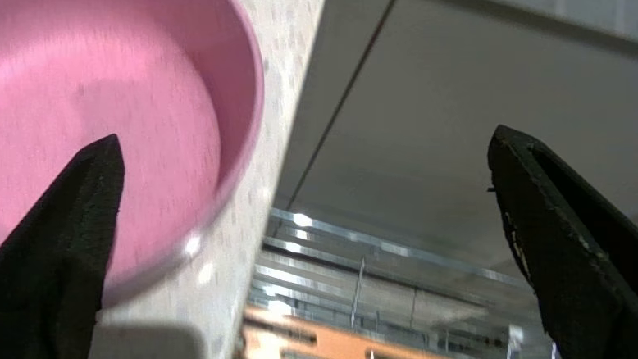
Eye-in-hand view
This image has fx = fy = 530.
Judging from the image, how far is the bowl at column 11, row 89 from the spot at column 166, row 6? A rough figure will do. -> Roughly 7 cm in a straight line.
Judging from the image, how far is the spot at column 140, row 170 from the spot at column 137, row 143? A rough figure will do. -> Roughly 1 cm in a straight line.
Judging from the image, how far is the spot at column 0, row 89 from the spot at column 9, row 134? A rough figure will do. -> Roughly 2 cm in a straight line.
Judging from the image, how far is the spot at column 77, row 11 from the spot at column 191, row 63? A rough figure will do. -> Roughly 5 cm in a straight line.
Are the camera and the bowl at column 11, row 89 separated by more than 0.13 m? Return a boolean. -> true
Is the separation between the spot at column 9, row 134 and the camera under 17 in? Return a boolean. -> true
